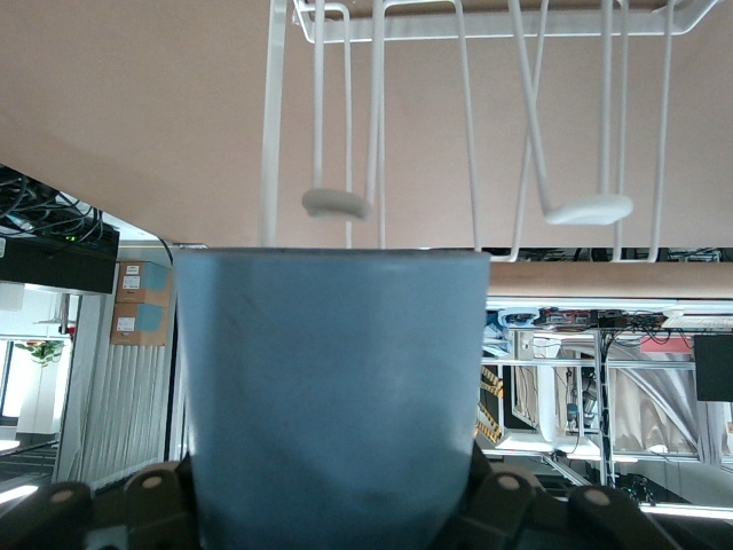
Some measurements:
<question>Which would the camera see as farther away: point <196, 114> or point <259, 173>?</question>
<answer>point <259, 173></answer>
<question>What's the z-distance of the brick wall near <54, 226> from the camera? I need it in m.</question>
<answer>No brick wall in view.</answer>
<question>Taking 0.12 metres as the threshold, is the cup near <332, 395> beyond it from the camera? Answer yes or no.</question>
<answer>No.</answer>
